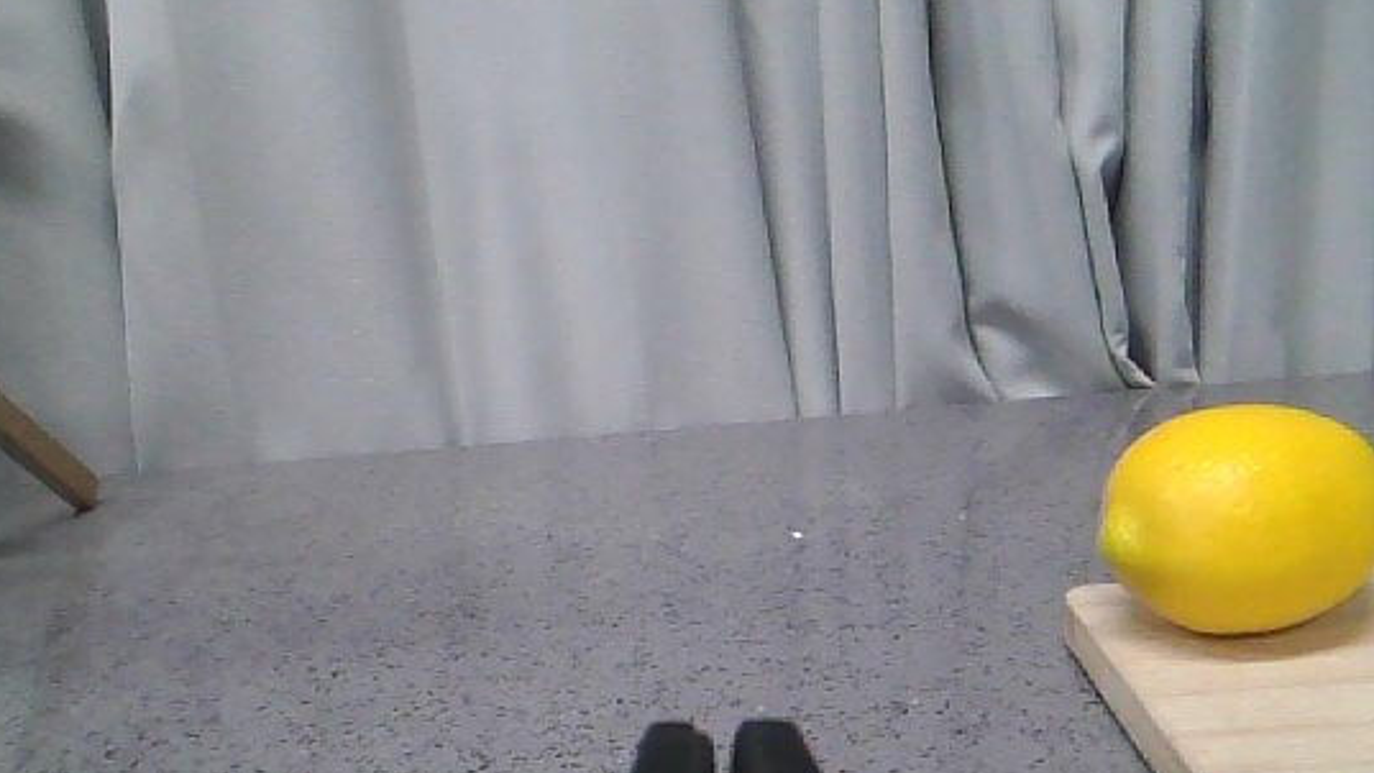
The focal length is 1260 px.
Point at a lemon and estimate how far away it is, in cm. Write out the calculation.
Location: (1247, 515)
Opposite edges: (1247, 405), (1247, 630)
Size in the image = 630 - 405 = 225 px
Actual size ≈ 6.5 cm
Depth = focal length × actual size / size in the image = 1260 × 6.5 / 225 = 36.4 cm
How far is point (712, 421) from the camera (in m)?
0.738
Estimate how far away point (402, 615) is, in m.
0.489
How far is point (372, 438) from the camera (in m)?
0.734
